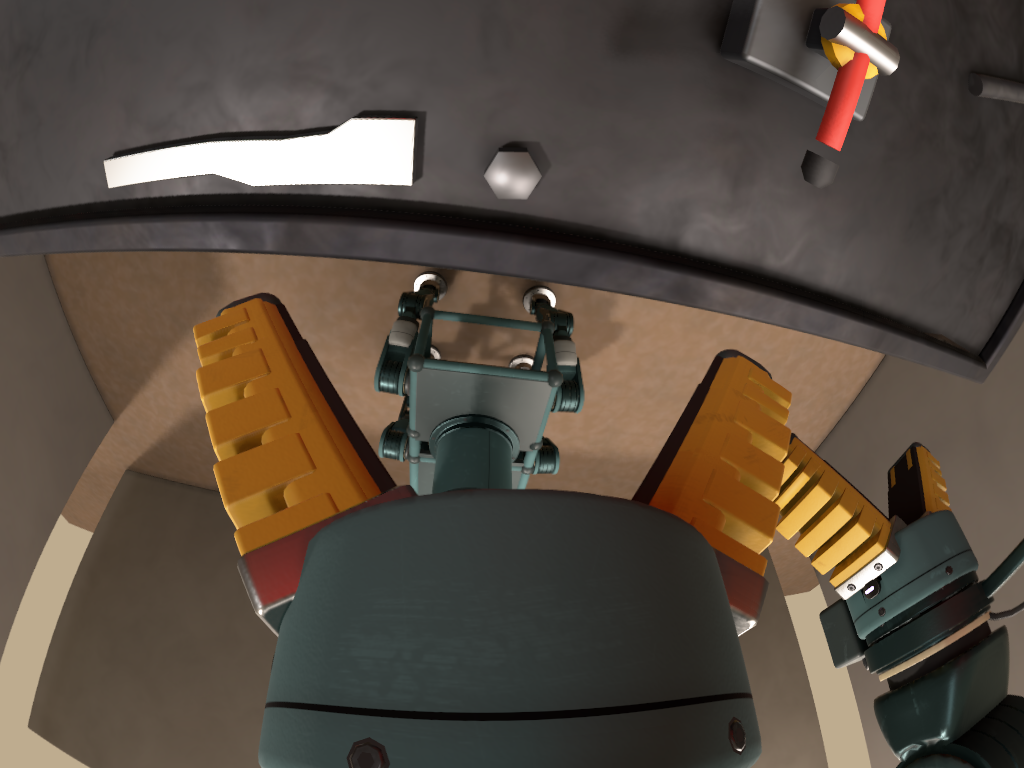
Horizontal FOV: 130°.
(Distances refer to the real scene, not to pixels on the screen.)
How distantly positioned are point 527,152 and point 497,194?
41 millimetres

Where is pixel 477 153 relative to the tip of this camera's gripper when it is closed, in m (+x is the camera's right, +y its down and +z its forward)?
(-0.024, -0.175, 0.202)

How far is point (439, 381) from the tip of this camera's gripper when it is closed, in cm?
74.1

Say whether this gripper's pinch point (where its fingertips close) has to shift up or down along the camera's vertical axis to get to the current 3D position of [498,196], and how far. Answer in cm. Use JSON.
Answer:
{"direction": "up", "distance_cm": 13.9}

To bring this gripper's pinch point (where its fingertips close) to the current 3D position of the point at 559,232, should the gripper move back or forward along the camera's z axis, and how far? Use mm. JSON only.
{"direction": "forward", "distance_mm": 244}

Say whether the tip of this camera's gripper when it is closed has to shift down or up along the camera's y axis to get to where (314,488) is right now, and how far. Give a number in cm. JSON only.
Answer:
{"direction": "down", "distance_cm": 2.1}

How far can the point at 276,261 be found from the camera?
3.863ft

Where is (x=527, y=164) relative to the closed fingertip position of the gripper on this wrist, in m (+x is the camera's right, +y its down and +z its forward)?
(0.014, -0.158, 0.189)

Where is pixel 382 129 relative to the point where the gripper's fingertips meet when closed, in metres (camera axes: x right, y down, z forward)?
(-0.094, -0.185, 0.172)

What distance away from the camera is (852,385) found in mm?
1570

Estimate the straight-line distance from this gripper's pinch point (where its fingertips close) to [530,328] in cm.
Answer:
87.2

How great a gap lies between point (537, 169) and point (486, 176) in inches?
1.53

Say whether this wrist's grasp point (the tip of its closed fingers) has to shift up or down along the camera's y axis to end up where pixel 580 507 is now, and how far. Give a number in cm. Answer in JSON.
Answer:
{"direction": "down", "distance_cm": 1.8}

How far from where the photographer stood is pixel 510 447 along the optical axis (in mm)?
944

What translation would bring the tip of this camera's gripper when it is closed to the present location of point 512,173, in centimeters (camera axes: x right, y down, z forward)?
(0.3, -15.1, 19.1)

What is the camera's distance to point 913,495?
174 mm

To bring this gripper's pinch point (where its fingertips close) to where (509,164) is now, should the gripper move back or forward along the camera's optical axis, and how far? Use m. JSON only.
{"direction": "forward", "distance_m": 0.187}

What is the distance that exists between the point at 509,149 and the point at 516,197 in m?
0.04

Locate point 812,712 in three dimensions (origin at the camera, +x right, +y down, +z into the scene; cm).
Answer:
(152.1, 166.3, 148.0)

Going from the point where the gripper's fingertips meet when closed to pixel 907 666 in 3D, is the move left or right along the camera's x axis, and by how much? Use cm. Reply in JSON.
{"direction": "right", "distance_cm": 16.5}
